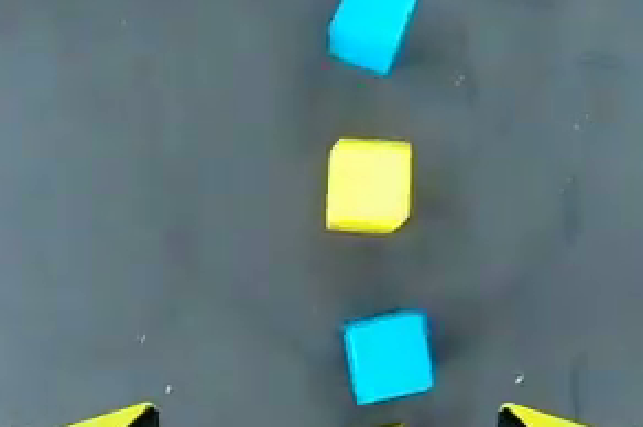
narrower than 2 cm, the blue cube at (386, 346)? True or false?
false
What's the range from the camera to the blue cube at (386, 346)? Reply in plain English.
The depth is 17.5 cm.
